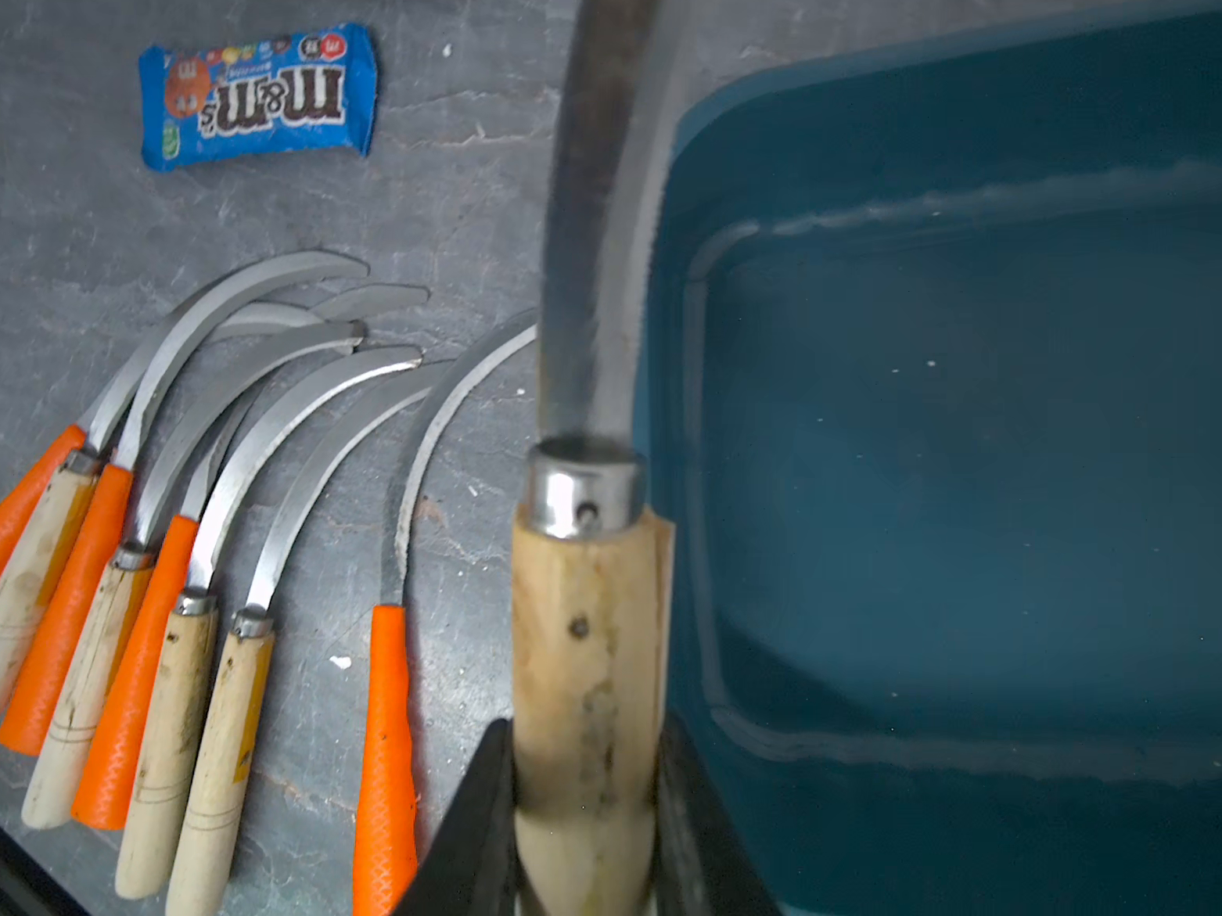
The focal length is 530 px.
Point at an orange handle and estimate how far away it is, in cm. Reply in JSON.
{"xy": [41, 679], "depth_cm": 27.1}
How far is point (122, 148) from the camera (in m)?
0.30
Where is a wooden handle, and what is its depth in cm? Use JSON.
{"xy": [589, 588], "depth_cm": 6.5}
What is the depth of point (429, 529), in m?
0.26
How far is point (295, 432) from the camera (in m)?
0.27
